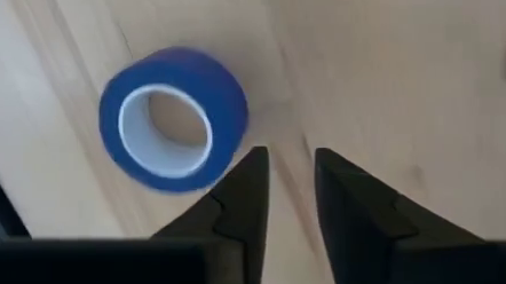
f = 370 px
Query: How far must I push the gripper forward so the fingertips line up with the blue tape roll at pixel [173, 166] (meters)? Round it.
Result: 0.05 meters from the fingertips.
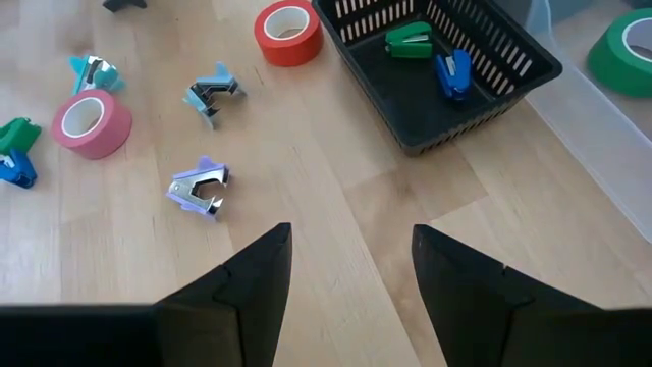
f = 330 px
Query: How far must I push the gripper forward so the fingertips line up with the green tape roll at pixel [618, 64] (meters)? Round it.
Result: 0.15 meters from the fingertips.
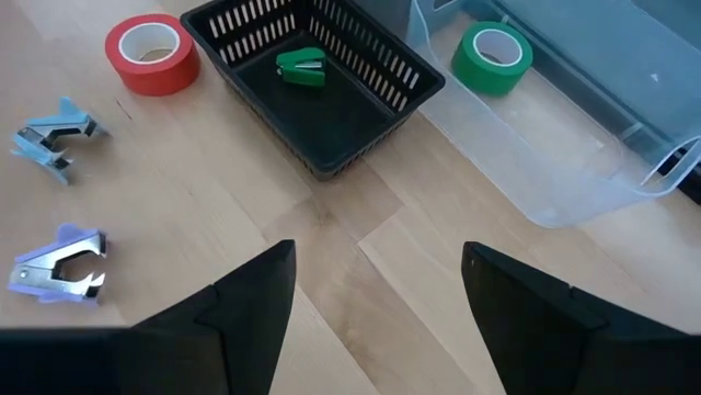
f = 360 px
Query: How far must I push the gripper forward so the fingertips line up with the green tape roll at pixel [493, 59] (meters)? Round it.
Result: 0.24 meters from the fingertips.
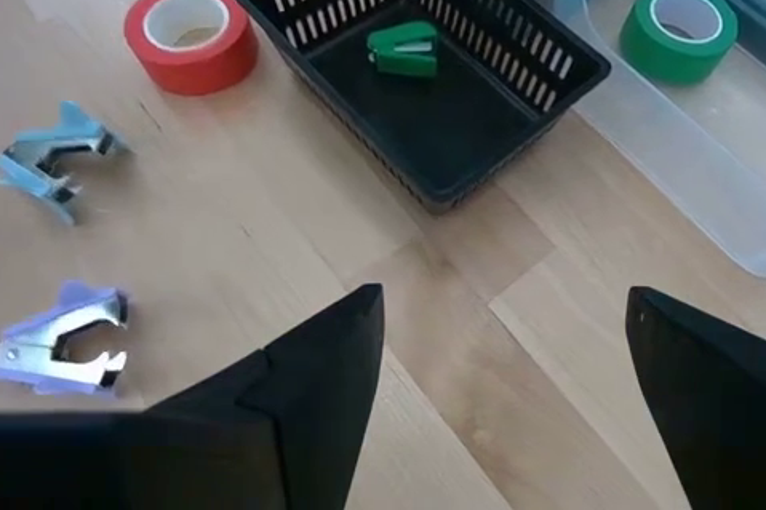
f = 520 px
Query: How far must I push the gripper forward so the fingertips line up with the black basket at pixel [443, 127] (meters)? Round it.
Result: 0.19 meters from the fingertips.
